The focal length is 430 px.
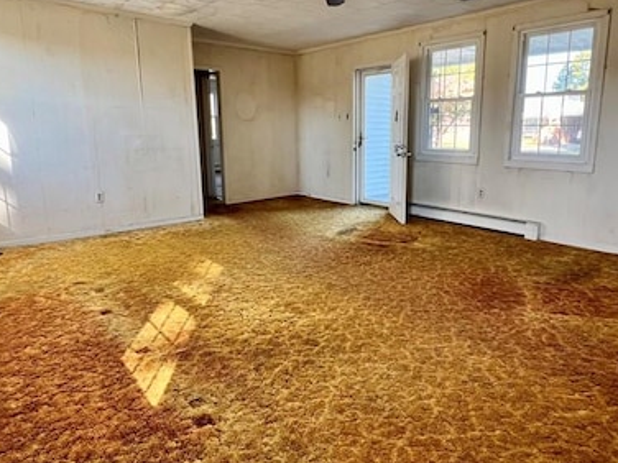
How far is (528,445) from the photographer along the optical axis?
1.67 m

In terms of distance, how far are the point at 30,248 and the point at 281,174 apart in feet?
12.6

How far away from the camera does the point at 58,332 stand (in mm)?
2767

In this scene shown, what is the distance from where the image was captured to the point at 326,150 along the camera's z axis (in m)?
6.91

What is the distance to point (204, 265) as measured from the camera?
3935 mm

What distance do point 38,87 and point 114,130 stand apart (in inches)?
31.5

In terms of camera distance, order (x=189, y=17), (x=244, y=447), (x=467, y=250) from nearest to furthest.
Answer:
(x=244, y=447)
(x=467, y=250)
(x=189, y=17)

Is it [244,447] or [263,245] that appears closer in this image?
[244,447]

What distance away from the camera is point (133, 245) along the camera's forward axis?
4.63 metres

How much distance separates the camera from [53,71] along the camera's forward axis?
14.9 ft

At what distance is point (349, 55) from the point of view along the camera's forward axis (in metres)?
6.23

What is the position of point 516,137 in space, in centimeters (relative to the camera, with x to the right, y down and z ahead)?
(231, -105, 445)

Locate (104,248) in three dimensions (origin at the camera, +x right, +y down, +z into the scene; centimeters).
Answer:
(-204, 15, 453)

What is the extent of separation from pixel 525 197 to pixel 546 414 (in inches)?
127

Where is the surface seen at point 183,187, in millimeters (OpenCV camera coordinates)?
(-1590, -588, 5634)

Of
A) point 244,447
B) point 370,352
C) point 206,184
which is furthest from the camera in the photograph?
point 206,184

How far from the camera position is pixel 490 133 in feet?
15.3

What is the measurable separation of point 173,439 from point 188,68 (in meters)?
4.61

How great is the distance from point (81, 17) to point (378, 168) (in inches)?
167

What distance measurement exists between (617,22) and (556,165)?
1.39 m

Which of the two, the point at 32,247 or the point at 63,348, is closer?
the point at 63,348

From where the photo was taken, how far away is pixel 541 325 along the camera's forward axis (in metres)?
2.58

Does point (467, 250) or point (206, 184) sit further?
point (206, 184)
